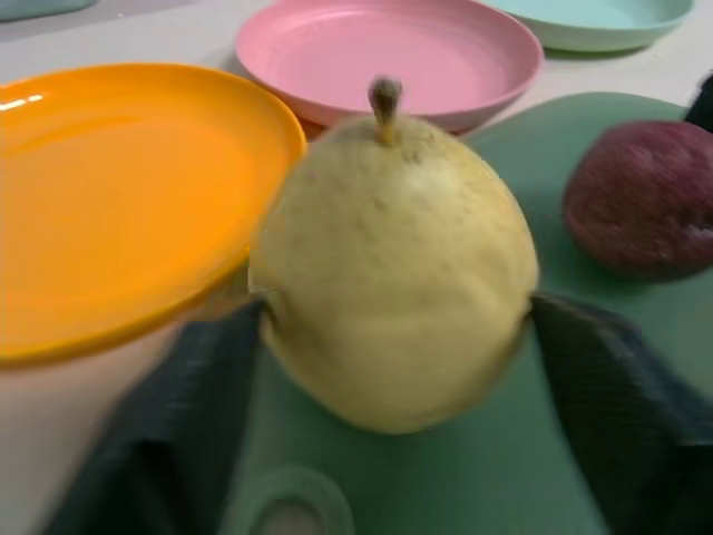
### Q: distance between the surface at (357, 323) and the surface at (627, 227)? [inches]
4.4 in

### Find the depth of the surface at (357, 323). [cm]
9.1 cm

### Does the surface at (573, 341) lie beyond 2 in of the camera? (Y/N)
Y

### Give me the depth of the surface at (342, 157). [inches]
3.6 in

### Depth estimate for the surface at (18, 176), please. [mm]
213 mm

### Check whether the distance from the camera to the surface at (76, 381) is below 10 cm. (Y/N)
N

